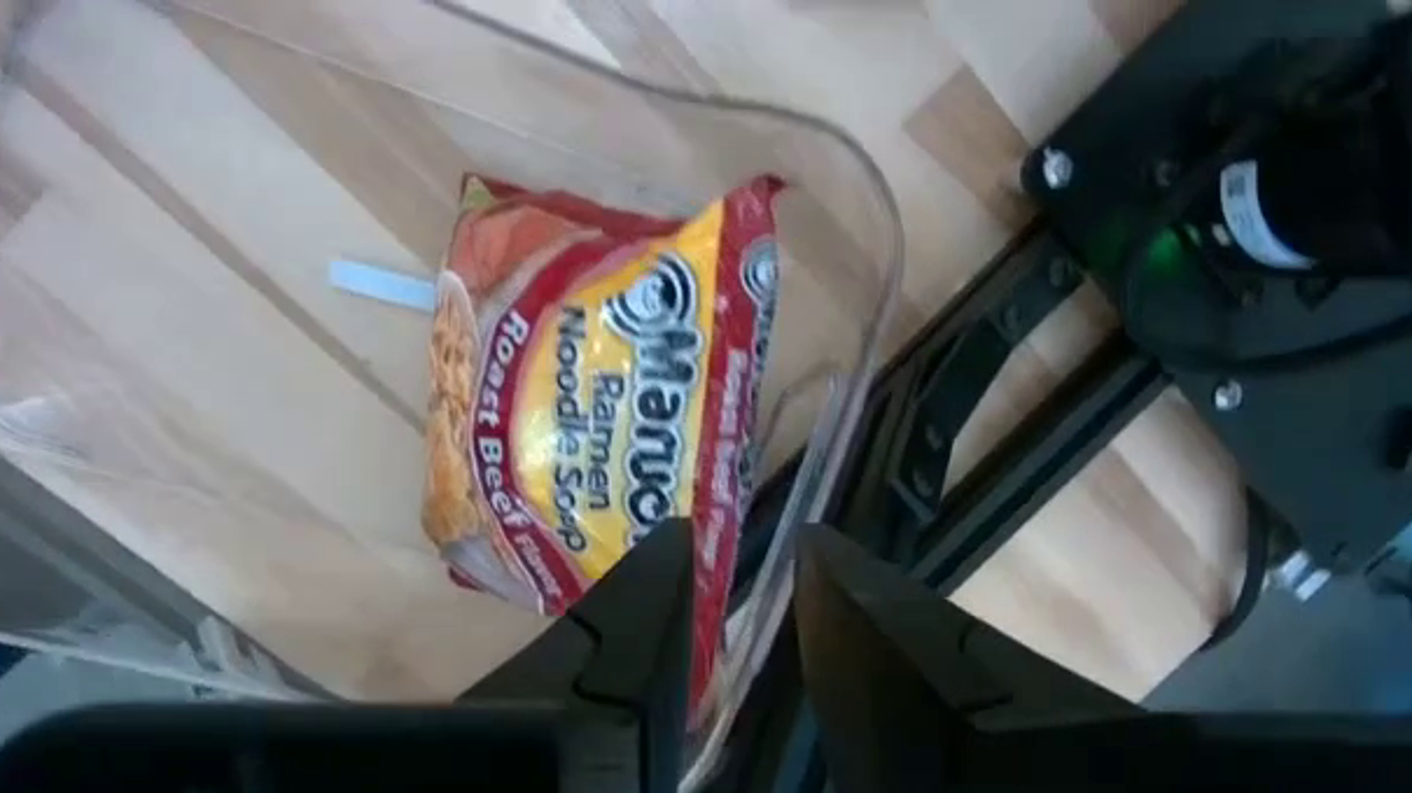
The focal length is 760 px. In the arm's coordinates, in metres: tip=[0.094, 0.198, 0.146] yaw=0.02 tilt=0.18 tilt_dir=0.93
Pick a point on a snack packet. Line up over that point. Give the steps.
Snack packet: pixel (607, 304)
Going straight down, the gripper lands at: (686, 432)
Offset right in the picture ≈ -0.018 m
Offset up in the picture ≈ 0.030 m
Picture right, in the arm's axes = (cos(yaw), sin(yaw)) = (cos(0.02), sin(0.02)) = (1.000, 0.020)
Picture up, in the arm's axes = (-sin(yaw), cos(yaw)) = (-0.020, 1.000)
Move = offset right × picture right + offset up × picture up = -0.018 × (1.000, 0.020) + 0.030 × (-0.020, 1.000) = (-0.019, 0.030) m
Target = tip + move = (0.094, 0.198) + (-0.019, 0.030) = (0.075, 0.228) m
Distance to move = √((-0.019)² + 0.030²) = 0.036 m
Already lined up (within 0.02 m)? 0.036 ≥ 0.02, so no
